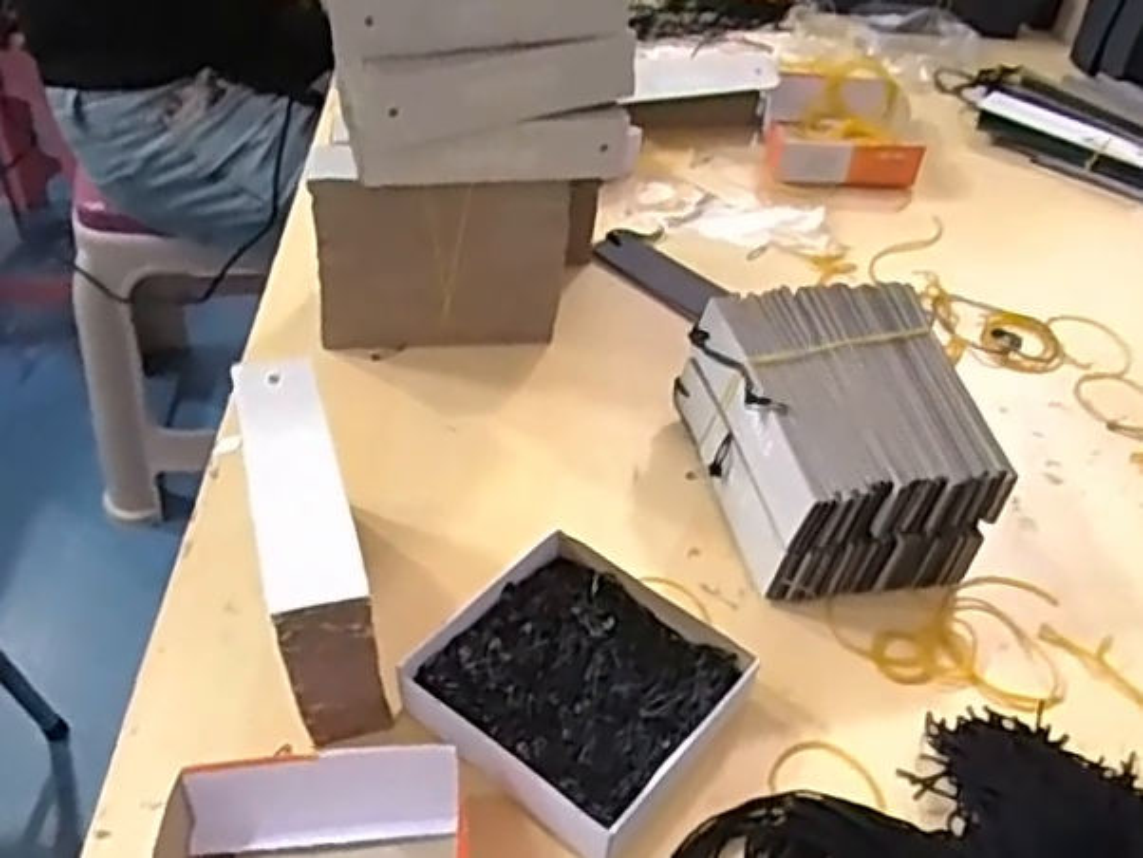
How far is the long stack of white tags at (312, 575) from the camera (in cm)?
41.4
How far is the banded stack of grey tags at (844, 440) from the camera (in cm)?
49.6
